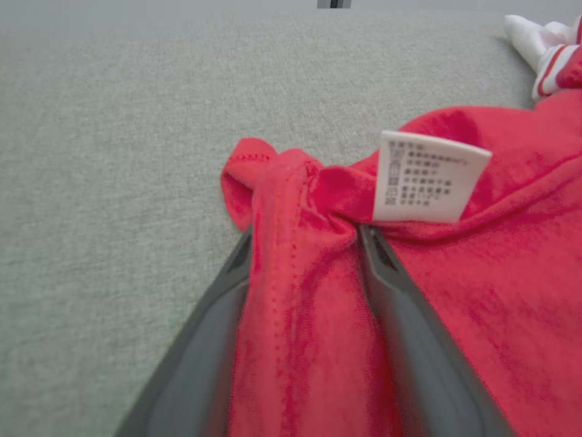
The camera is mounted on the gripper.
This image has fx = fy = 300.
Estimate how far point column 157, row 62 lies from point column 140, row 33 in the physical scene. 6.2 centimetres
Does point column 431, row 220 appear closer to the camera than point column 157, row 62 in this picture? Yes
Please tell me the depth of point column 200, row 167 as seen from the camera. 13.5 centimetres
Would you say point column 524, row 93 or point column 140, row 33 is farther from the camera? Point column 140, row 33
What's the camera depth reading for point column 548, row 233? 10.5 centimetres
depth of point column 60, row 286 10.1 centimetres
